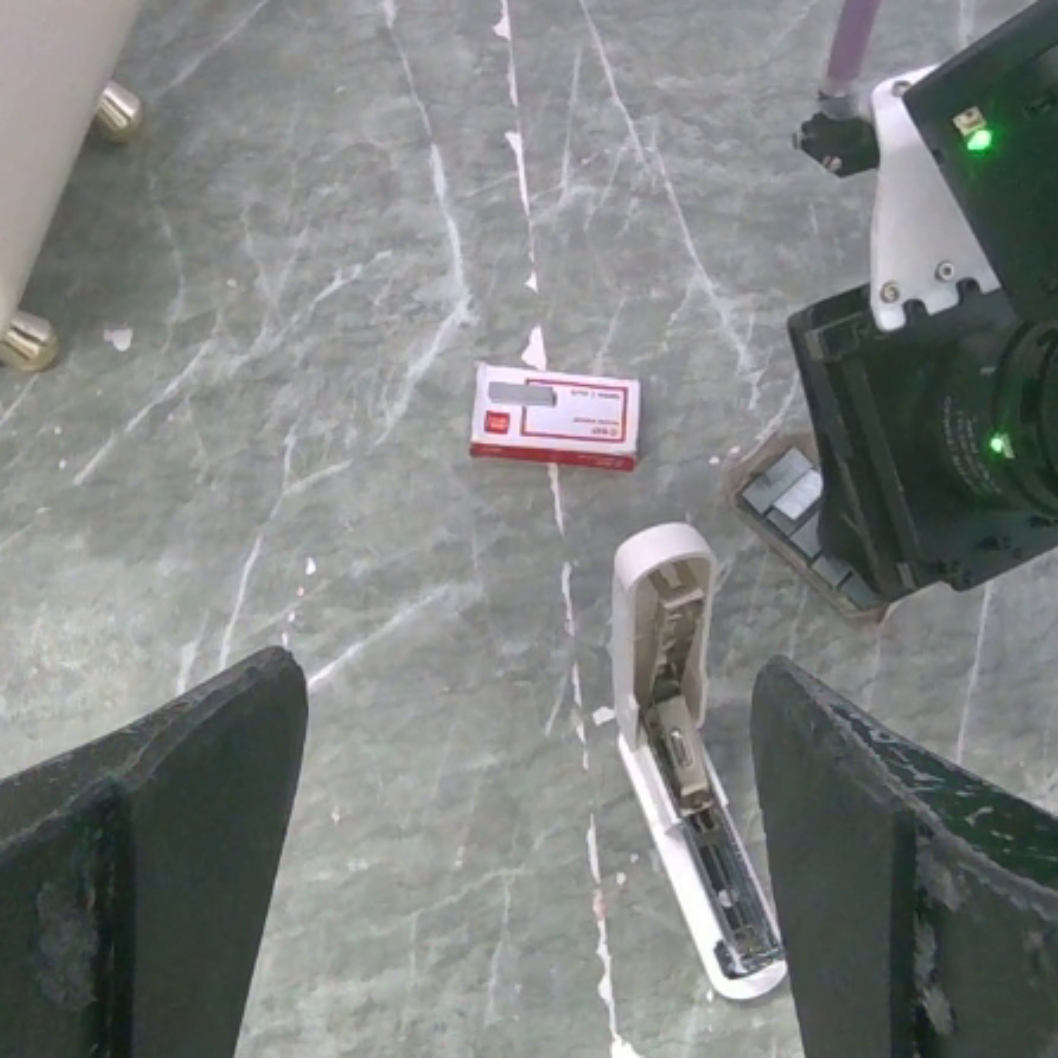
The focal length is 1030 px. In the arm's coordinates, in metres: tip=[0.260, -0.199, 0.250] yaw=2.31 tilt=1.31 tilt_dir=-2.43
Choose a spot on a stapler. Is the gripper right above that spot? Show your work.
Stapler: pixel (663, 570)
Where the gripper would land: (471, 877)
Error right in the image ≈ 0.049 m
Error up in the image ≈ 0.074 m
Image right, in the arm's axes = (cos(yaw), sin(yaw)) = (cos(2.31), sin(2.31)) = (-0.674, 0.739)
Image up, in the arm's axes = (-sin(yaw), cos(yaw)) = (-0.739, -0.674)
Move = error right × image right + error up × image up = 0.049 × (-0.674, 0.739) + 0.074 × (-0.739, -0.674) = (-0.088, -0.014) m
New position = tip + move = (0.260, -0.199) + (-0.088, -0.014) = (0.172, -0.213) m
Length of the move = √((-0.088)² + (-0.014)²) = 0.089 m
Lined up (within 0.02 m)? 0.089 ≥ 0.02, so no
